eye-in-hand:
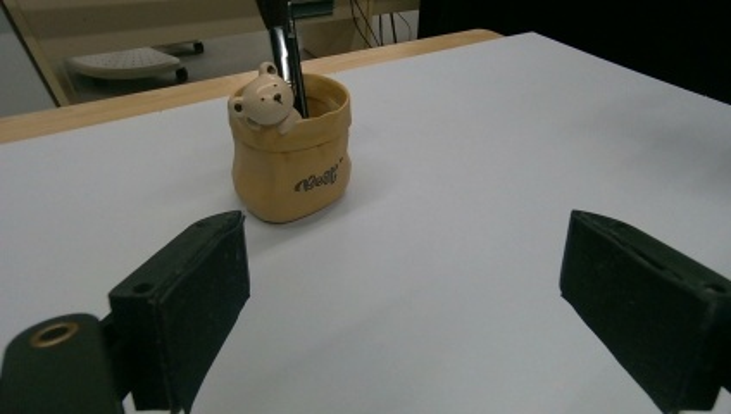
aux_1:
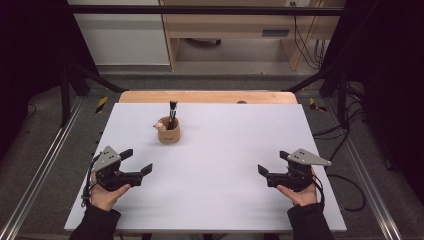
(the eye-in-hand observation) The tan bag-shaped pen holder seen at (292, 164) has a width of 7.4 cm.
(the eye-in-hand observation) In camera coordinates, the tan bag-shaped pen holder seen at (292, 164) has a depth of 23.4 cm.
